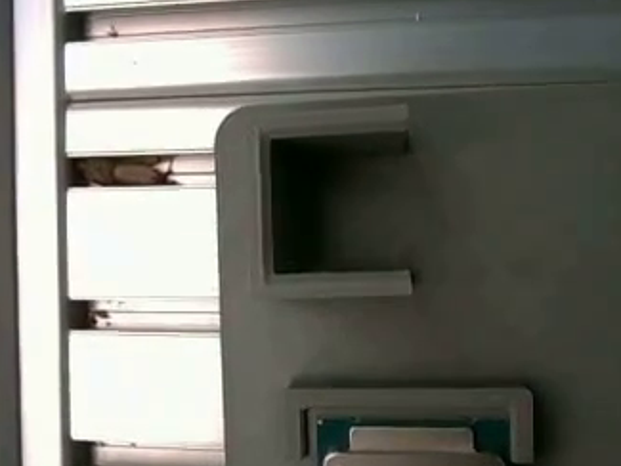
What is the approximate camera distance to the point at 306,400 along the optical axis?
7.12 inches

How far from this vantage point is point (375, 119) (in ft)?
0.511

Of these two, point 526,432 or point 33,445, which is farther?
point 33,445

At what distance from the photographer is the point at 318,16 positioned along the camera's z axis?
199 mm

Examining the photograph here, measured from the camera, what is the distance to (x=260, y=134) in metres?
0.155

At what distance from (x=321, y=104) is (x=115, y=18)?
0.204 feet

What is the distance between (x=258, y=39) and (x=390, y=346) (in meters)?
0.086

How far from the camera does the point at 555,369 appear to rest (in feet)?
0.614

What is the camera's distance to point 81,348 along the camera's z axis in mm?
203

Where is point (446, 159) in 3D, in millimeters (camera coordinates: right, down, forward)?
(33, -18, 191)

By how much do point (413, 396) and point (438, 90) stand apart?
7.6cm

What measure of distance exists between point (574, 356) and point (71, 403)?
131 mm

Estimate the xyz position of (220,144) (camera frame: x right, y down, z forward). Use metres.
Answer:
(-0.023, -0.023, 0.194)

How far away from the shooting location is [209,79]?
0.201 m

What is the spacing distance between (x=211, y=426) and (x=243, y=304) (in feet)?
0.115

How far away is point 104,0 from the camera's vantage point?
20.3 cm

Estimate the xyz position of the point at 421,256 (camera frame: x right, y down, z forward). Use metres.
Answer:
(0.027, 0.006, 0.191)

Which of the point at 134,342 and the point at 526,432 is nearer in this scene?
the point at 526,432

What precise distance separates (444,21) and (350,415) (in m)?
0.100

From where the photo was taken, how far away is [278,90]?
19.9 cm
